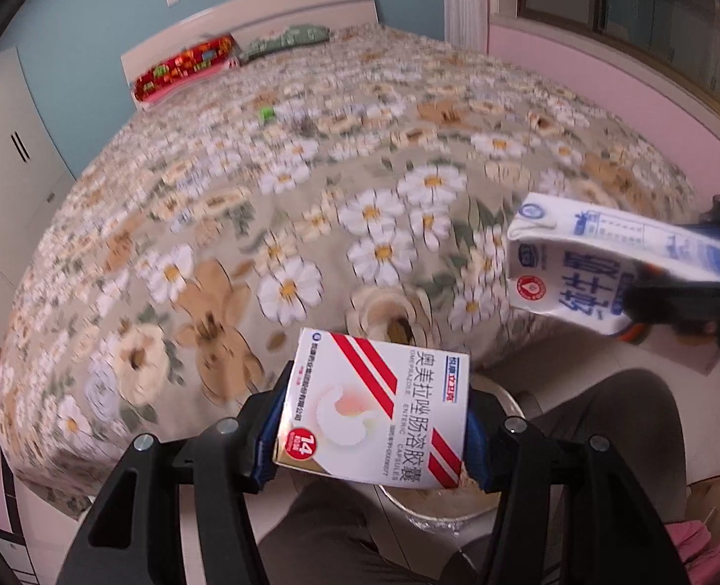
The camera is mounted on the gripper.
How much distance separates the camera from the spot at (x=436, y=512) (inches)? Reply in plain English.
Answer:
Roughly 14.5 inches.
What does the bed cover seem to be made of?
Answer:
Printed fabric
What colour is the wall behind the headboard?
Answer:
The wall behind the headboard is blue.
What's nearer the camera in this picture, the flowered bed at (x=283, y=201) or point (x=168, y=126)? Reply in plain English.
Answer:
The nearer one is the flowered bed at (x=283, y=201).
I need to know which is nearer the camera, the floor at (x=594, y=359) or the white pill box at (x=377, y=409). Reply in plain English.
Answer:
The white pill box is closer.
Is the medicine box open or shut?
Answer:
Shut
